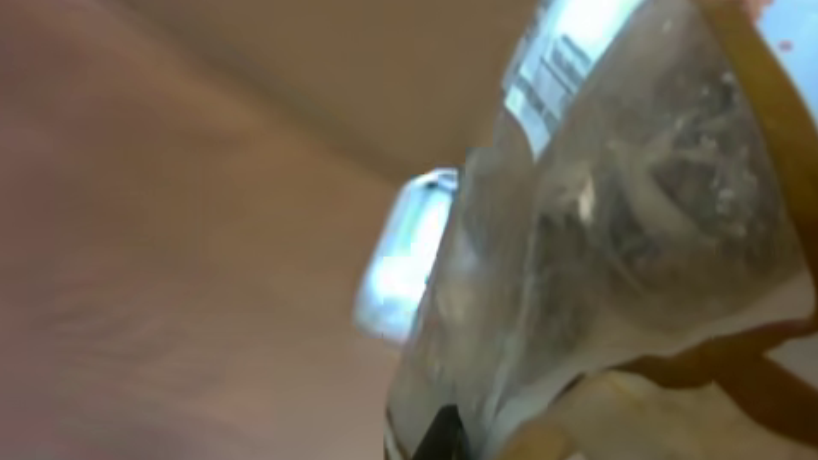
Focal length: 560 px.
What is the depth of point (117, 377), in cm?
39.5
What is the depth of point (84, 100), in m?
0.53
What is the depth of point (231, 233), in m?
0.49
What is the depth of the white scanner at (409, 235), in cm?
46.3
